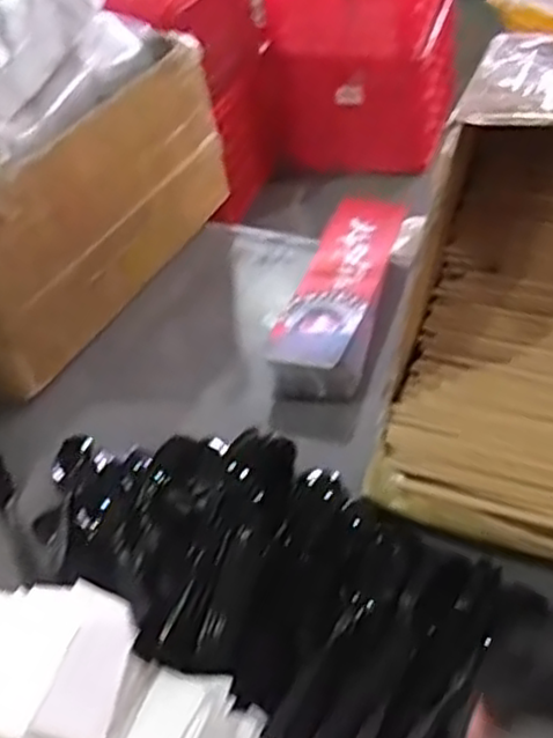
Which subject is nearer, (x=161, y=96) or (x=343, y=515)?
(x=343, y=515)

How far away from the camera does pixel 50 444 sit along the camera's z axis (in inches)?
28.85

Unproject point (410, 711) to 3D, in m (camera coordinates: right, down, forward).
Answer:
(0.086, 0.214, 0.515)

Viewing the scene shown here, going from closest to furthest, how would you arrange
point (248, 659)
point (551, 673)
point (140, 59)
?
point (551, 673) → point (248, 659) → point (140, 59)

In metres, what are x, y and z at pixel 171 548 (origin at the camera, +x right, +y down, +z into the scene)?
(-0.068, 0.119, 0.556)

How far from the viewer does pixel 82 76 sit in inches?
33.13

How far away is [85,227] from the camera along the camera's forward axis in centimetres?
77.1

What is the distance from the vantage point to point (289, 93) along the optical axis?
2175mm

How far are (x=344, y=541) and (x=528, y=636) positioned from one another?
0.20 m

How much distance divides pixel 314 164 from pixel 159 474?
1.84 m

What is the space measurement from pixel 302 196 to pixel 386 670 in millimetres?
1834

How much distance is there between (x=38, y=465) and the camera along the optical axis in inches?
28.19

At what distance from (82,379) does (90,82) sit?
326 millimetres

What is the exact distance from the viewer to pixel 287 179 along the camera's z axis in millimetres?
2322

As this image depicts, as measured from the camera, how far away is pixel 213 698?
19.94 inches

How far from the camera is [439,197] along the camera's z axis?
2.071 feet

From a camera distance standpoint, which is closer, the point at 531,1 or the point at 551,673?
the point at 551,673

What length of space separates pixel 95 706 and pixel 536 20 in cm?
81.2

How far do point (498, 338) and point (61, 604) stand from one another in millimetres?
397

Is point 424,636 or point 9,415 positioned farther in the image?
point 9,415

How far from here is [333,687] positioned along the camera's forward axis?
1.710 ft

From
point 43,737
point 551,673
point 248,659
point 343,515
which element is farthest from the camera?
point 343,515

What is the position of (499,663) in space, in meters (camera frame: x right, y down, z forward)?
(0.119, 0.155, 0.426)
